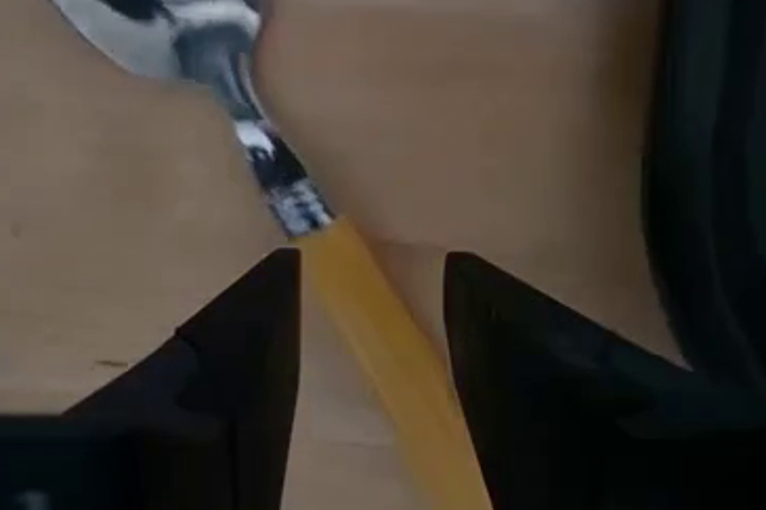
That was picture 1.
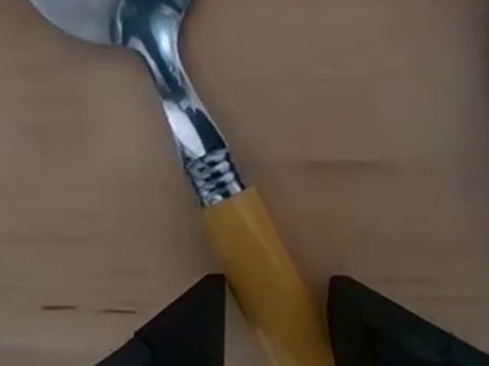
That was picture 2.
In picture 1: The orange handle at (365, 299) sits 4.1 cm from the gripper's fingertips.
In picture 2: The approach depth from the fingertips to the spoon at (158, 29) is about 1.7 cm.
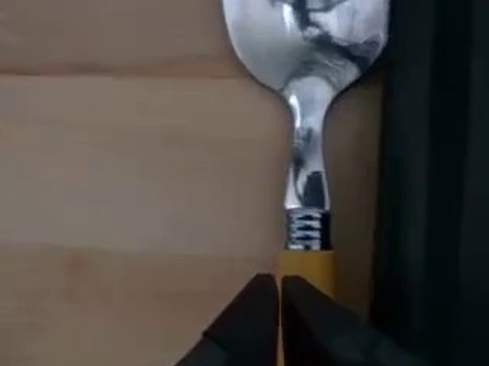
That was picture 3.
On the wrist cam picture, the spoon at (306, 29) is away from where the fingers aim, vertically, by 5.7 cm up.
